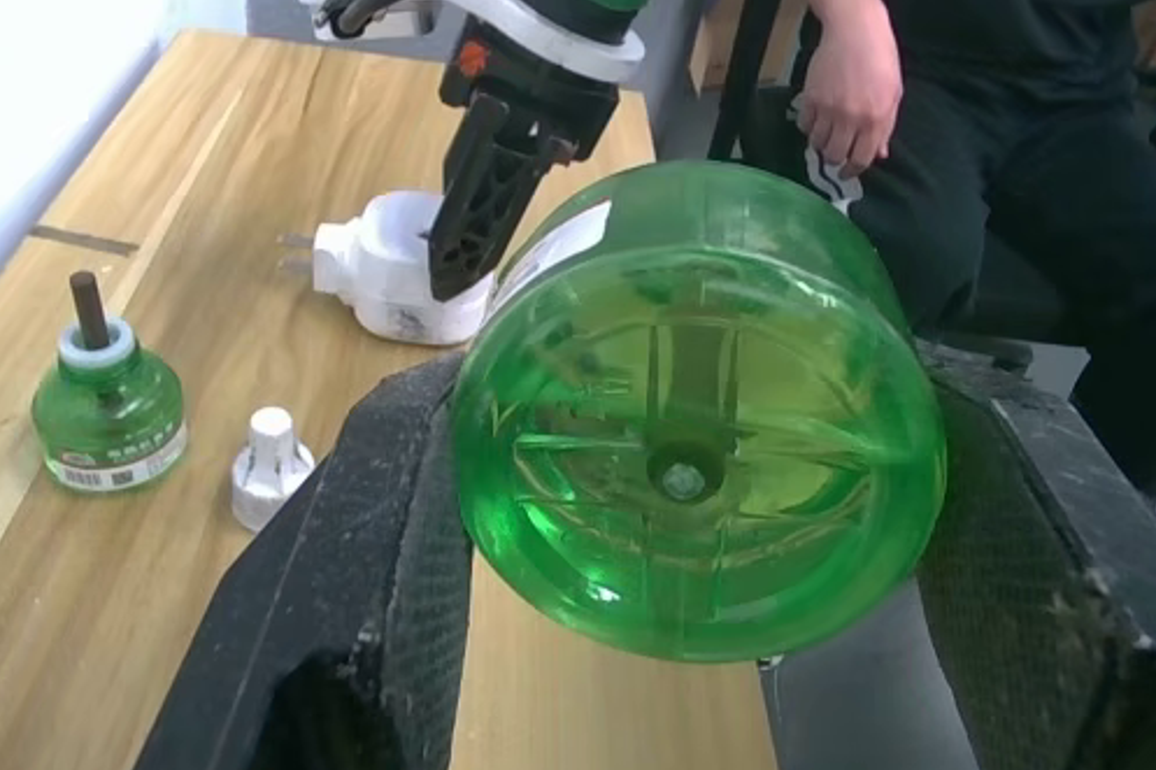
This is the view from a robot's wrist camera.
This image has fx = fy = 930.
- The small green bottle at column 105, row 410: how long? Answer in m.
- ~0.055 m
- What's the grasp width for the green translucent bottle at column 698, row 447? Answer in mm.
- ~43 mm
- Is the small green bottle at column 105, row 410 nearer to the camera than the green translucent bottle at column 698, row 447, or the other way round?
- The green translucent bottle
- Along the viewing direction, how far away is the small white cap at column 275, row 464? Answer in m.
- ~0.278 m
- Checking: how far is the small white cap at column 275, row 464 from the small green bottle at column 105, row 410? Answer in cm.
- ~5.3 cm
